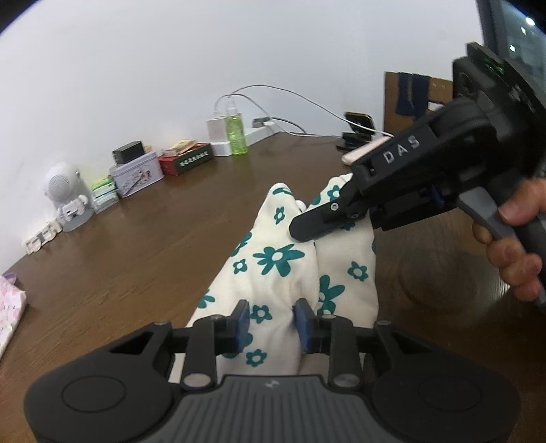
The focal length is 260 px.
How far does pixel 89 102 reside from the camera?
1.231ft

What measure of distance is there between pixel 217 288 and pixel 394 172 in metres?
0.134

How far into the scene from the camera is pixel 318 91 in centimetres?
83.0

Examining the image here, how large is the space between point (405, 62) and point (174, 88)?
3.261 feet

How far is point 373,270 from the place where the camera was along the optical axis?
173 millimetres

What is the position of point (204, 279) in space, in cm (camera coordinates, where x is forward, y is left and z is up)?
(23.0, 6.6, -3.2)

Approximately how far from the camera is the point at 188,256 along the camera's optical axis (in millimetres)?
265

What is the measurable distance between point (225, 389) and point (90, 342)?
0.217 m

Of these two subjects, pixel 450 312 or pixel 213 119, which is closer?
pixel 450 312

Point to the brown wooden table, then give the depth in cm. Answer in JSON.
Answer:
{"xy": [136, 238], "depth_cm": 32.1}

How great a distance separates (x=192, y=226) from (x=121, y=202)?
0.891 ft

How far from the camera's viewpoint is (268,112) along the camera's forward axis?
27.37 inches

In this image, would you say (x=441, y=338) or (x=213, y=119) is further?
(x=213, y=119)

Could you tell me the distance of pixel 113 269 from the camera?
10.79 inches

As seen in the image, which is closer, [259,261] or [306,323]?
[306,323]

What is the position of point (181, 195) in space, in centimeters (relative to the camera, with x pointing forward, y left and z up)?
(40.6, 15.9, 8.6)

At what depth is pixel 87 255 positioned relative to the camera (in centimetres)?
31.8

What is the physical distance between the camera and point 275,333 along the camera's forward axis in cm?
14.4
